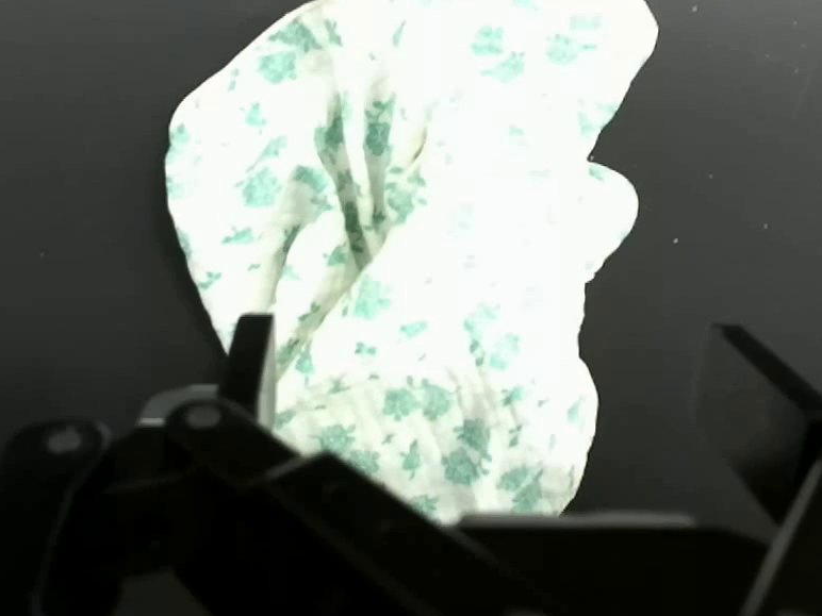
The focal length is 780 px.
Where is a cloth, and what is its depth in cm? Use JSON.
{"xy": [397, 209], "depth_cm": 26.0}
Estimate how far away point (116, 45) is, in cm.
25.8
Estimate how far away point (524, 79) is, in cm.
27.9
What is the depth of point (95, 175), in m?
0.265
